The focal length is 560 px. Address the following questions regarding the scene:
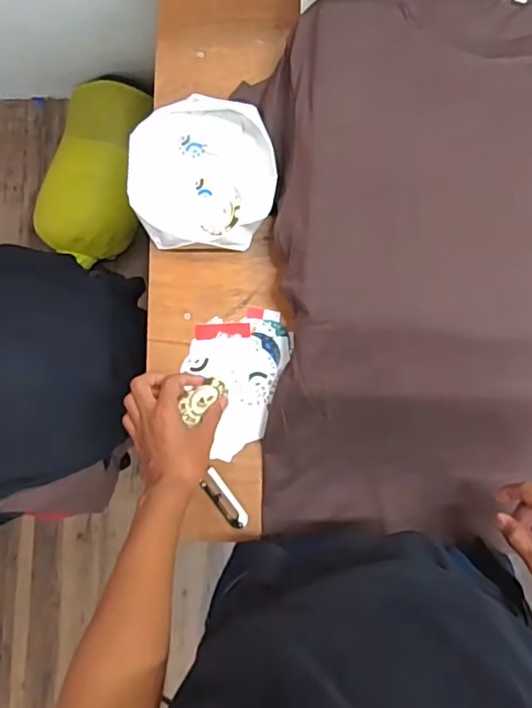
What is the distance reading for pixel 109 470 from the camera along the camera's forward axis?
912 millimetres

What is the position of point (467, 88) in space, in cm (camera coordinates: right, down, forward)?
(22.1, -29.2, 60.5)

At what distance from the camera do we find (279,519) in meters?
0.691

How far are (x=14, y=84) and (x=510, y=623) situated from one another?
7.038 feet

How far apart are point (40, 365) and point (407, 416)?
1.796ft

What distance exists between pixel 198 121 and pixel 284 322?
27.4cm

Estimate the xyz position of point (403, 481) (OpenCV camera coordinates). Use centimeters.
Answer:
(16.7, 15.5, 69.0)

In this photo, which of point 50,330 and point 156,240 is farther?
point 50,330

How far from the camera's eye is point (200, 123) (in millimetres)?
683

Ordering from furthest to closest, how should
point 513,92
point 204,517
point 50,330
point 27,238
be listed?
point 27,238 → point 50,330 → point 204,517 → point 513,92

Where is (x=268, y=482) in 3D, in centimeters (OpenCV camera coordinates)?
(0.2, 15.7, 69.0)

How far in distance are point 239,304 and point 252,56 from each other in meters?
0.329

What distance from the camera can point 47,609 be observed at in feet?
4.936

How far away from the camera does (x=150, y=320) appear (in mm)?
697

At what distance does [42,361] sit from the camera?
0.843 meters

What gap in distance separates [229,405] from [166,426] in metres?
0.103

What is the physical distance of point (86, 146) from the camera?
4.302 ft

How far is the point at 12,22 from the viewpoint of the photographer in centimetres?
180.0

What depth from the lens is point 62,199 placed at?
1.351 m

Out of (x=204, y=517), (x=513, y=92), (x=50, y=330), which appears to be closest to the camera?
(x=513, y=92)

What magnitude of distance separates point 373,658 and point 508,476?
1.280ft

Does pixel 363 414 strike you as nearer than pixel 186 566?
Yes

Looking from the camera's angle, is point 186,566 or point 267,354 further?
point 186,566
